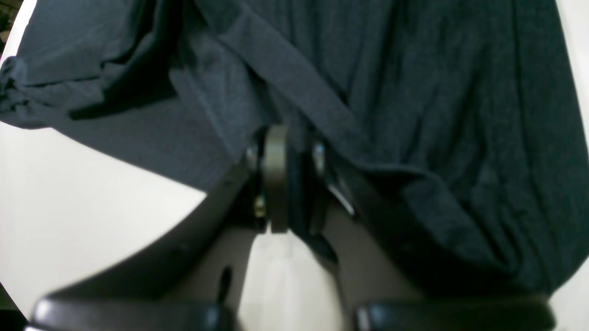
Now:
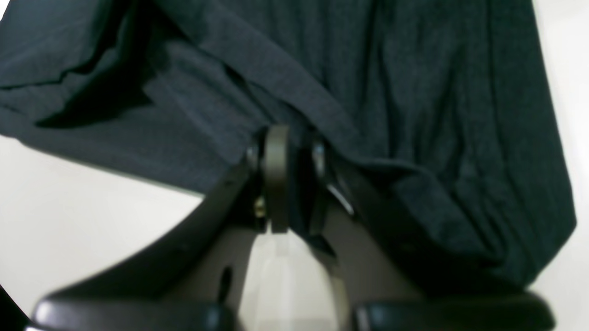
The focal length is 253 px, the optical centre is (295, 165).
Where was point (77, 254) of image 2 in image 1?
hidden
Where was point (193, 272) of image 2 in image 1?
on the gripper
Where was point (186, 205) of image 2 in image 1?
hidden
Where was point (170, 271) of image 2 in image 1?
on the gripper
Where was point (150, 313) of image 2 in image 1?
on the gripper
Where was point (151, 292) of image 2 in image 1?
on the gripper
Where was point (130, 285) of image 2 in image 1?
on the gripper
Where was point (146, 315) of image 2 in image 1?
on the gripper
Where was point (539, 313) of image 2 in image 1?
on the gripper
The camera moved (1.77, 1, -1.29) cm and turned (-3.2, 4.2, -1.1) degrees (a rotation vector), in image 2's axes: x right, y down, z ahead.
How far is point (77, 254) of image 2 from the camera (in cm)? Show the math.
Match in image 1: hidden, so can't triangulate
Depth ≈ 16.8 cm
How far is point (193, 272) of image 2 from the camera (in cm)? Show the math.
Match in image 1: it moves with the camera, so can't triangulate
Depth ≈ 5.2 cm
